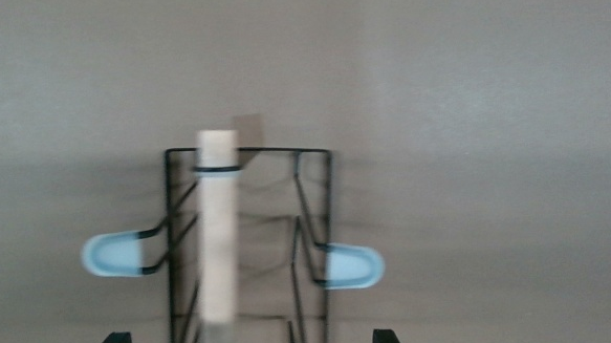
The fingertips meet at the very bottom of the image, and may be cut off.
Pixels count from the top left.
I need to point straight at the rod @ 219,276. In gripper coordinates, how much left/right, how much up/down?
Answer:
left 1.5 cm, then up 2.3 cm
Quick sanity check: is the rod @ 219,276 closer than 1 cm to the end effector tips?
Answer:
no
